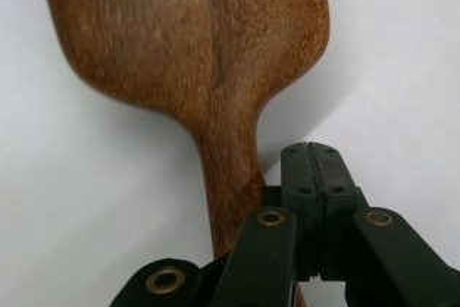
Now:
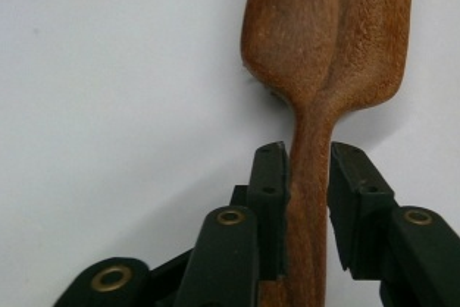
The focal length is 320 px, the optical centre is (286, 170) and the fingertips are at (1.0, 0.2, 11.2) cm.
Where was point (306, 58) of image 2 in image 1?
[171, 43]
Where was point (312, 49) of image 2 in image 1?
[175, 25]
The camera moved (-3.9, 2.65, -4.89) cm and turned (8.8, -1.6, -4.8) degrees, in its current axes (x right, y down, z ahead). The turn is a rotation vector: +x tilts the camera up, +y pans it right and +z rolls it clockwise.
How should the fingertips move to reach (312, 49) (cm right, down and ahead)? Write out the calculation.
Match in image 1: (175, 25)
Lens distortion: small
Corrected for the turn = (175, 25) rotated by (-8.8, 1.6, 4.8) degrees = (201, 74)
Parallax in x = 201 - 312 = -111 px
Pixels from centre = 201 - 286 = -85 px
Depth = (focal length * move right - pixels from centre * move ahead) / parallax = (320 * (-3.9) - (-85) * (-4.89)) / (-111) = (-1248 - 415.65) / (-111) = -1663.65 / (-111) = 15.0 cm
Right of the camera = (x - centre x) * depth / focal length = (312 - 286) * 15.0 / 320 = 1.2 cm
Down from the camera = (y - centre y) * depth / focal length = (49 - 170) * 15.0 / 320 = -5.7 cm
Offset = (right, down, depth) - fingertips = (1.2, -5.7, 15.0) - (1.0, 0.2, 11.2) = (0.2, -5.9, 3.8) cm
Between the fingers? no
